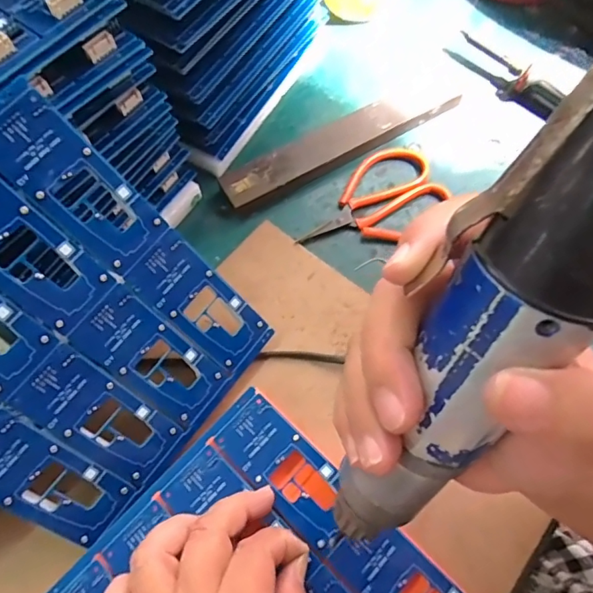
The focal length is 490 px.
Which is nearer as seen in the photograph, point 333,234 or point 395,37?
point 333,234

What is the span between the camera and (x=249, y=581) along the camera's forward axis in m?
0.212

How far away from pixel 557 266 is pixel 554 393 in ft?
0.109

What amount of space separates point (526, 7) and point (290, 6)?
0.225 m

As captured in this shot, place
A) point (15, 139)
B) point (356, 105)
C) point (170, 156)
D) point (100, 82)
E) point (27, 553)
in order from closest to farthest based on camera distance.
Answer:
1. point (15, 139)
2. point (100, 82)
3. point (27, 553)
4. point (170, 156)
5. point (356, 105)

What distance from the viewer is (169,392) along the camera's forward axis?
0.280m

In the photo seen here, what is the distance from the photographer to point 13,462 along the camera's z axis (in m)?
0.240

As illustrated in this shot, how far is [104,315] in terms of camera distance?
255mm

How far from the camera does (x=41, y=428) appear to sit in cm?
24.6

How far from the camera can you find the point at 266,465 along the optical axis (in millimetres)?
278

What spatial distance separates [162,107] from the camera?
0.290 m

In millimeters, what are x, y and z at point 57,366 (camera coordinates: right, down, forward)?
(-121, 35, 246)

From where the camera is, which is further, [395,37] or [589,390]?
[395,37]

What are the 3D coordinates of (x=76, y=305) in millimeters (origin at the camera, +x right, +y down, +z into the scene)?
(-112, 5, 246)

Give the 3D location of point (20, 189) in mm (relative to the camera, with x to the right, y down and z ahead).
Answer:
(-128, -49, 225)

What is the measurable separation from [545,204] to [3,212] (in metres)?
0.223

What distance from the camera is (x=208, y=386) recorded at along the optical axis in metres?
0.293

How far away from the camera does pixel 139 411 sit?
0.893 feet

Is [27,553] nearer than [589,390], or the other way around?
[589,390]

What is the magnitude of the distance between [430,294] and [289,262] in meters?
0.206

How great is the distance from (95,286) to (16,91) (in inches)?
3.76

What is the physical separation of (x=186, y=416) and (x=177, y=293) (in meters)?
0.074

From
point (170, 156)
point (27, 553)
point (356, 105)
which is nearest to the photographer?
point (27, 553)
